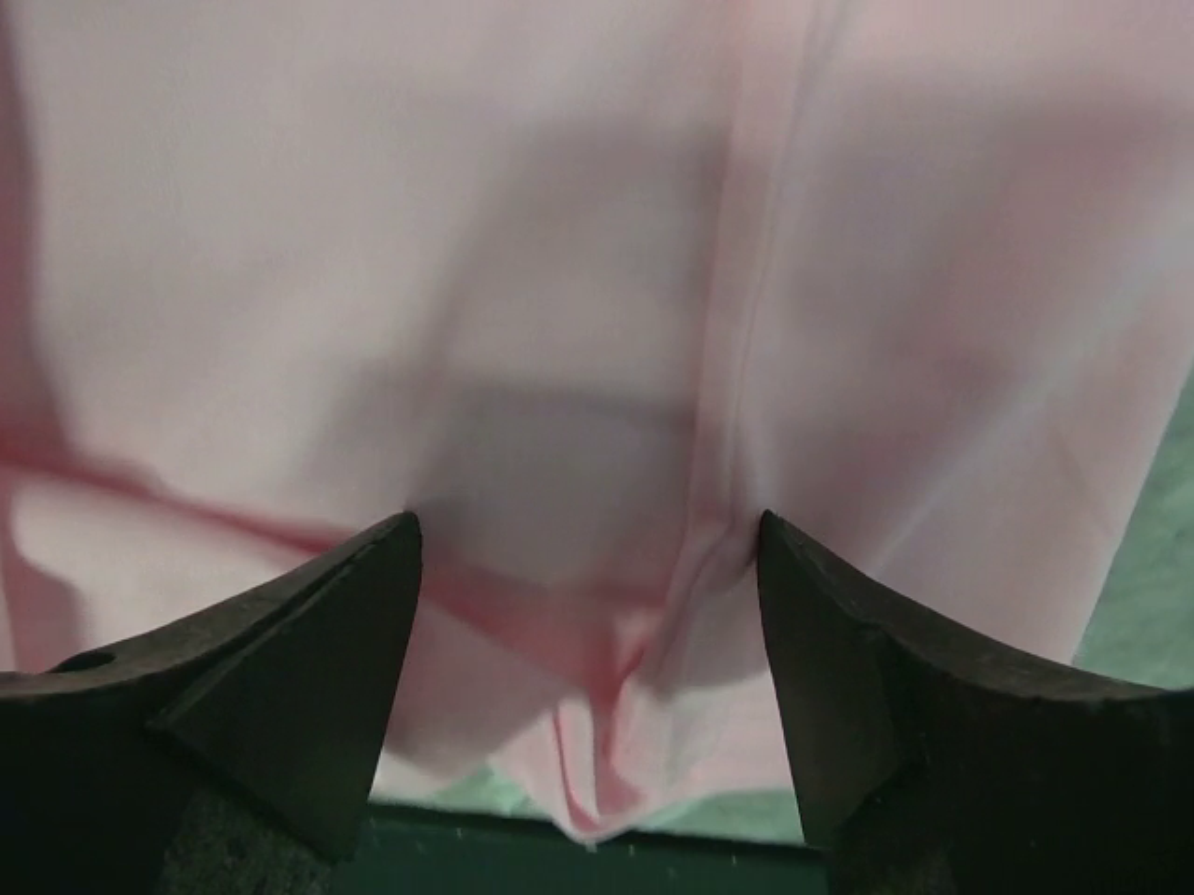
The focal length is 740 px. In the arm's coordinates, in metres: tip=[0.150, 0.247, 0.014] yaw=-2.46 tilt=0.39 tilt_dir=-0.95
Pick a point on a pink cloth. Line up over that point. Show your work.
Pink cloth: at (586, 280)
Spot straight below the gripper: (585, 523)
Gap right in the picture: about 0.001 m
Gap up in the picture: about 0.051 m
Picture right, in the arm's axes = (cos(yaw), sin(yaw)) = (cos(-2.46), sin(-2.46)) = (-0.777, -0.630)
Picture up, in the arm's axes = (-sin(yaw), cos(yaw)) = (0.630, -0.777)
Move = gap right * picture right + gap up * picture up = 0.001 * (-0.777, -0.630) + 0.051 * (0.630, -0.777) = (0.031, -0.040) m
New position = tip + move = (0.150, 0.247) + (0.031, -0.040) = (0.181, 0.207) m
Distance to move = sqrt(0.031^2 + (-0.040)^2) = 0.051 m
Lined up before the move (within 0.02 m)? 0.051 >= 0.02, so no
